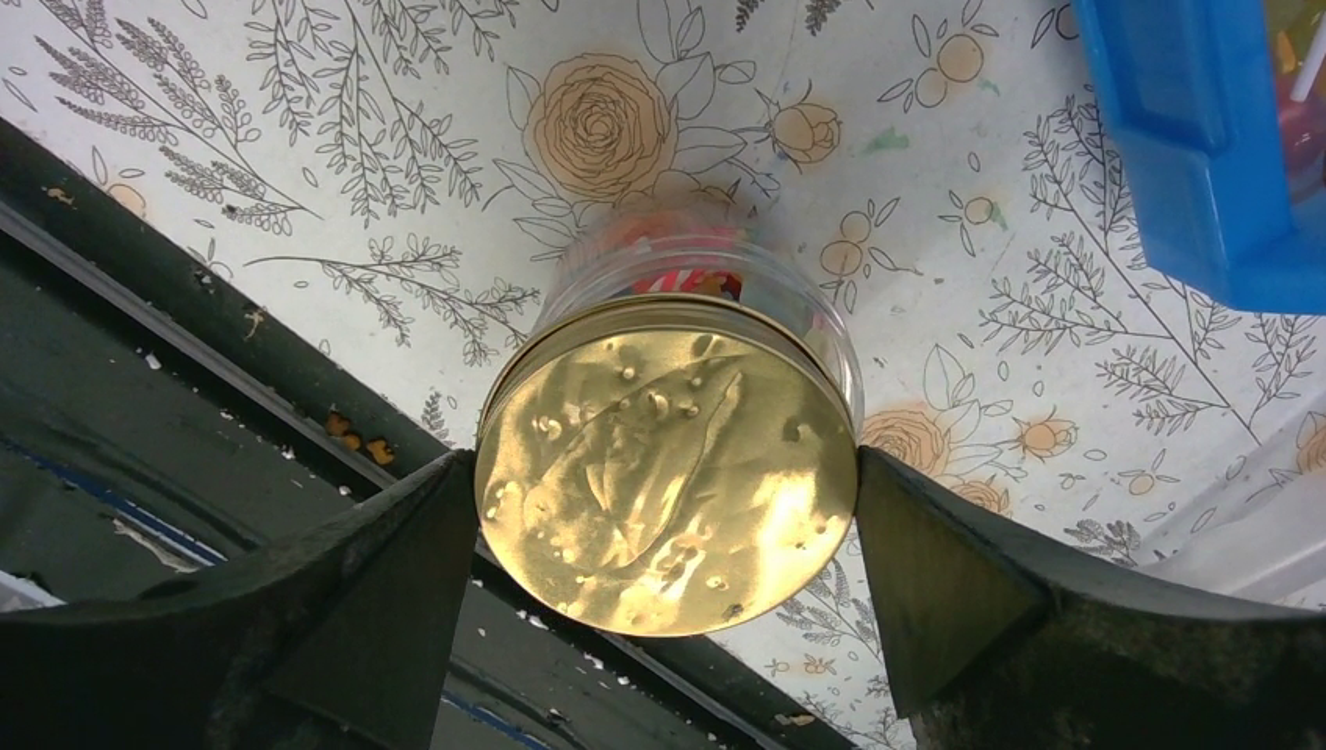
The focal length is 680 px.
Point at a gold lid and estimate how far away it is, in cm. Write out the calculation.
Position in the image: (668, 461)
Edges: (477, 465), (856, 465)
Size in pixels = 856 − 477 = 379 px
True size ≈ 7.7 cm
Distance = focal length × true size / size in pixels = 680 × 7.7 / 379 = 13.8 cm
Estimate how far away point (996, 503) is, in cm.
25.2
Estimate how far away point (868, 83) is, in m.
0.18
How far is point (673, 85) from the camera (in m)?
0.18
